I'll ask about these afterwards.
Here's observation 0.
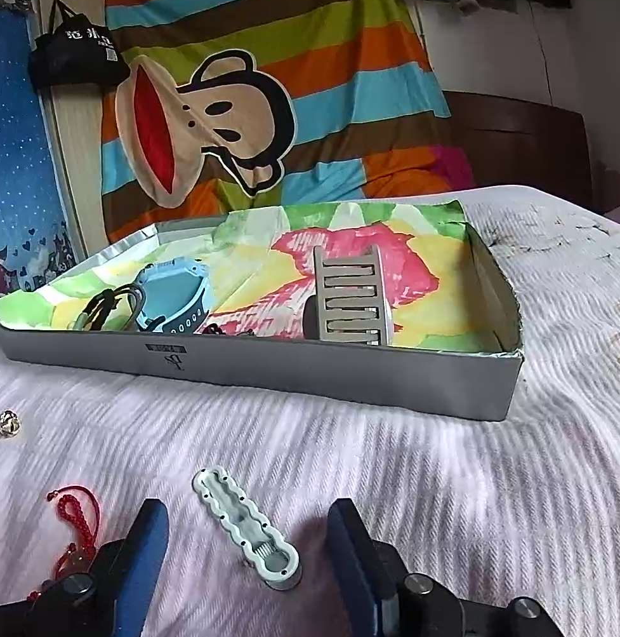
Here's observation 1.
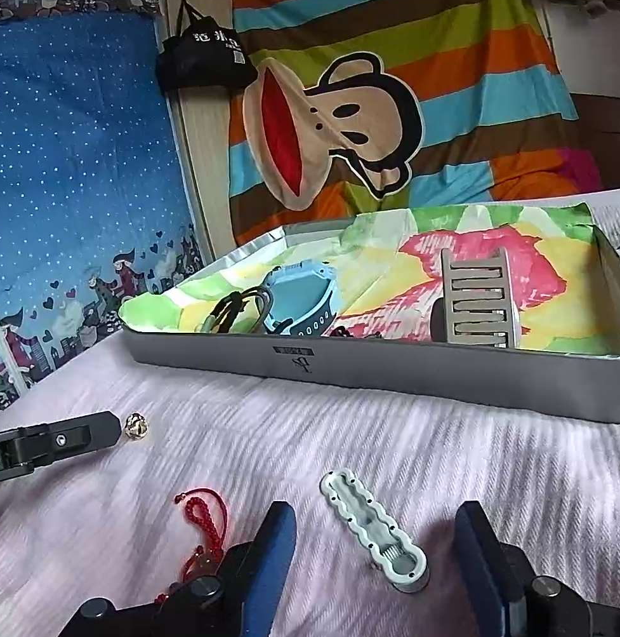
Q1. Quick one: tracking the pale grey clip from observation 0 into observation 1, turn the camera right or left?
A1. right

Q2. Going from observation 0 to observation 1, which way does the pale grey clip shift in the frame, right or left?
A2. right

